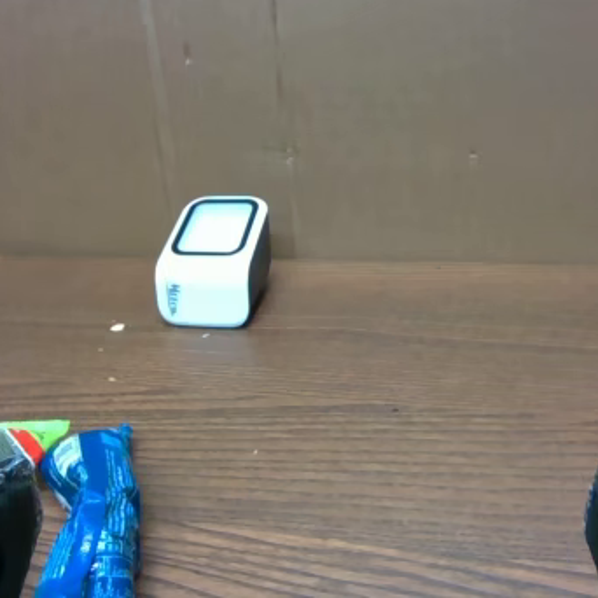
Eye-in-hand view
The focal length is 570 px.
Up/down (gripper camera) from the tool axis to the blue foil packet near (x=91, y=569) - down
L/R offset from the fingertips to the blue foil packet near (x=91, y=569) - 9.8 centimetres to the left
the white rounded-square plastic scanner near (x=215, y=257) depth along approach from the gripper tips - 40.5 centimetres
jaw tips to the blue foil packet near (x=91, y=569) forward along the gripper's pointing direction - 10.3 centimetres
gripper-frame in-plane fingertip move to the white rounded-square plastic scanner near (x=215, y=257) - 8.8 centimetres to the left, then 12.4 centimetres down
